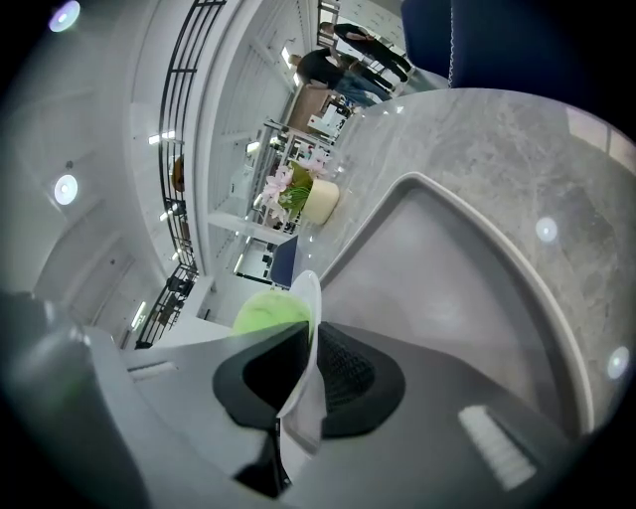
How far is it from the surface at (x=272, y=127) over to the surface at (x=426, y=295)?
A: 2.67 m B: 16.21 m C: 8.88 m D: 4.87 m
A
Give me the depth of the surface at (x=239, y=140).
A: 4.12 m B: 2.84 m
B
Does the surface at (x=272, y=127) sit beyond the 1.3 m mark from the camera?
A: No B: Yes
B
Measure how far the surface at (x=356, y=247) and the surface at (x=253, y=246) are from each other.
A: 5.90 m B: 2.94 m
A
